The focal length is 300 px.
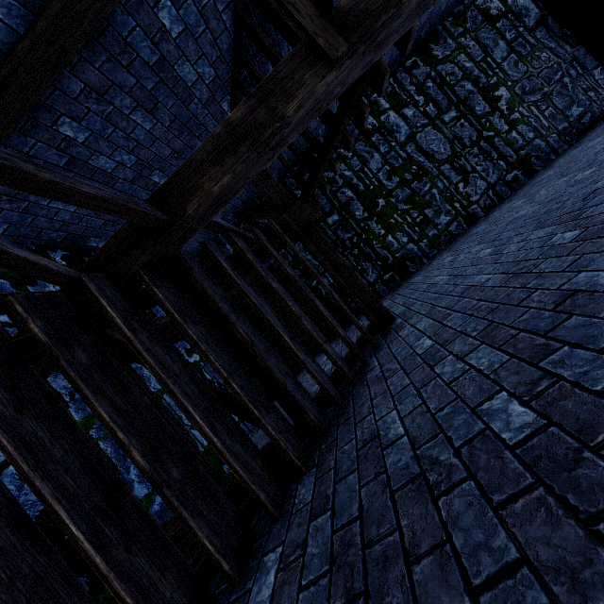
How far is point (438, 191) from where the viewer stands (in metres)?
7.14

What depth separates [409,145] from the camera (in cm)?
716

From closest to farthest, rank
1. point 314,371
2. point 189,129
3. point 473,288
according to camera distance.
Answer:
point 314,371, point 473,288, point 189,129

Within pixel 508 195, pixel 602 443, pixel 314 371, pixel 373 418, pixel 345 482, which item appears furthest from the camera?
pixel 508 195

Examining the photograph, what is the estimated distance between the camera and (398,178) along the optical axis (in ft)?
23.8

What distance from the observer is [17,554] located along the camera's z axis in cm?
138

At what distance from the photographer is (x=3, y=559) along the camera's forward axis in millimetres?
1337

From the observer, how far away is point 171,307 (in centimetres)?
238

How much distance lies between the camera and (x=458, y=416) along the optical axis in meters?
1.61

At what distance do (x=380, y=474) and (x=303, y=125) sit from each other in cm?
244

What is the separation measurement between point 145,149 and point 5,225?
1.87m

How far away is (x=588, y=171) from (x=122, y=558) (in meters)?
5.91

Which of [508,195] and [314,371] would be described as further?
[508,195]

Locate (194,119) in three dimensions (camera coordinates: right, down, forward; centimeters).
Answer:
(-150, -255, 422)

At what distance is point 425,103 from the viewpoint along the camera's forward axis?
7.04 meters

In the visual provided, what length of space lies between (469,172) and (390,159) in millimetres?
1833

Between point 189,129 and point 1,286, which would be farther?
point 189,129

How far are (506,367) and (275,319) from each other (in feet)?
6.58

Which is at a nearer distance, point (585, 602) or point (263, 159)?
point (585, 602)

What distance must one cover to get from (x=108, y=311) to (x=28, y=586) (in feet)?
4.63

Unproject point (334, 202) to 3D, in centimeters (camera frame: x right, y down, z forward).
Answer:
(81, -247, 749)

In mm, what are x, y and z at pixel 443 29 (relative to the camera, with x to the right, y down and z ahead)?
(3214, -6202, 6879)

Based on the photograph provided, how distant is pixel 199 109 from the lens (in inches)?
163
